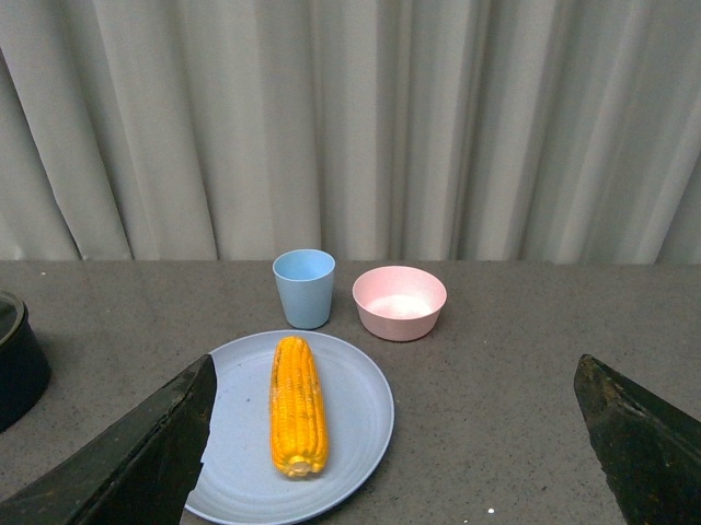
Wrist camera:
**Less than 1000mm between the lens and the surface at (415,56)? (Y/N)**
Y.

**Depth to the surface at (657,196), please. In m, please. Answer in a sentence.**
From where the picture was taken, the surface at (657,196) is about 0.652m away.

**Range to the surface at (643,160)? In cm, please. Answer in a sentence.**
From the viewpoint of this photo, the surface at (643,160) is 64.7cm away.

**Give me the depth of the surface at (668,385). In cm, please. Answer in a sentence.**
In camera coordinates, the surface at (668,385) has a depth of 47.2cm.

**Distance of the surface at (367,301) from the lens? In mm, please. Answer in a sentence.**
Along the camera's viewing axis, the surface at (367,301) is 592mm out.

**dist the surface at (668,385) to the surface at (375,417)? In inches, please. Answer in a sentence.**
Taking depth into account, the surface at (668,385) and the surface at (375,417) are 12.9in apart.

